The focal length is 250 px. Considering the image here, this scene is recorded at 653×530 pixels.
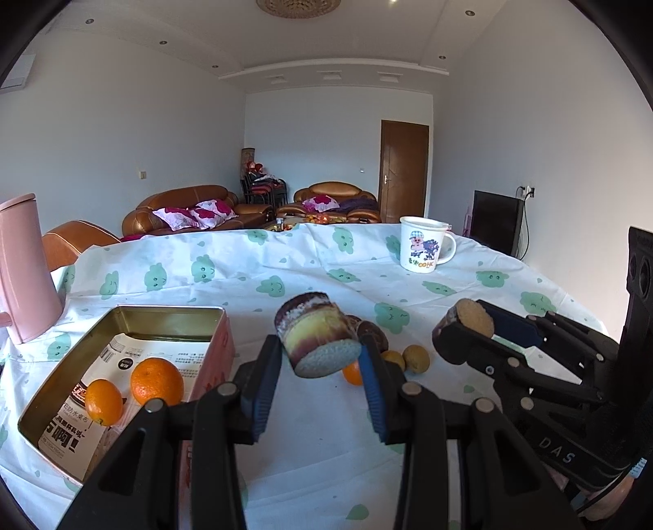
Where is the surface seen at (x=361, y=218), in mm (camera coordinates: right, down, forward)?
(590, -856, 3449)

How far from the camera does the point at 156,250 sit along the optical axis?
398 millimetres

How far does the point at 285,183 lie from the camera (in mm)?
4349

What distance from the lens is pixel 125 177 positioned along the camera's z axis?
6.319 feet

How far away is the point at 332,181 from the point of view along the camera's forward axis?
4252 mm

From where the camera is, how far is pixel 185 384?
186 millimetres

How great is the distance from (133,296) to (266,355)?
36.6 centimetres

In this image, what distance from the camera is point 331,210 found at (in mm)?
3535

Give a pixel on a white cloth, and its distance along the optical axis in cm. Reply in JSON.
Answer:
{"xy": [309, 468], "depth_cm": 12.8}

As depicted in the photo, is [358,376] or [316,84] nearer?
[358,376]

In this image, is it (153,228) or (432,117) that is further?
(432,117)

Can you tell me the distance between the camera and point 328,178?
4.245 m

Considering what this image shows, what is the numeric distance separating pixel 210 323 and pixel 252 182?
169.00 inches

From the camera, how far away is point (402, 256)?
0.484m

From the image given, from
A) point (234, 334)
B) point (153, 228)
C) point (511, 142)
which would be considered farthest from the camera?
point (153, 228)

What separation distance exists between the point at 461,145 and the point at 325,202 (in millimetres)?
2135

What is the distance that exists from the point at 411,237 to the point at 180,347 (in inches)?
16.25

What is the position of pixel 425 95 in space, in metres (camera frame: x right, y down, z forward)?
(1.930, -3.351, 3.341)
